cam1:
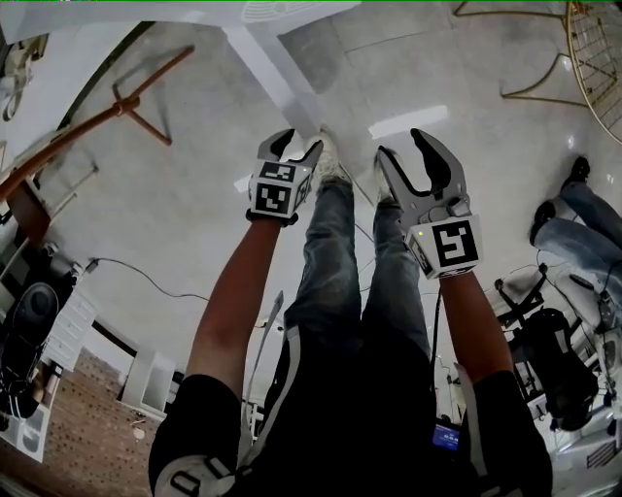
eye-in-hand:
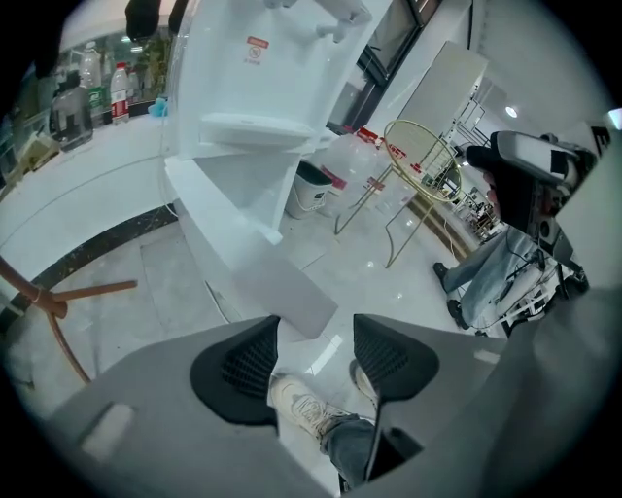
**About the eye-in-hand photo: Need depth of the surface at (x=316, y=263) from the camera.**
~0.646 m

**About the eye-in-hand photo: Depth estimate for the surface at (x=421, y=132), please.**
~0.948 m

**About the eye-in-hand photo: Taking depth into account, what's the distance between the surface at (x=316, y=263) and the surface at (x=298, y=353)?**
~0.367 m

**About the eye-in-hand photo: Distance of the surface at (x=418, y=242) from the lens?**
~1.230 m

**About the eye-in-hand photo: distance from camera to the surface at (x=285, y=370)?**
~0.353 m

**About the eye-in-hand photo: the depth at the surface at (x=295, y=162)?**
~0.378 m

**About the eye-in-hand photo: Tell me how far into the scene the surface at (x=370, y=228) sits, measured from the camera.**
~1.006 m

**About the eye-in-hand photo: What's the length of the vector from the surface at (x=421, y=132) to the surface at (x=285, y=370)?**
~1.850 m

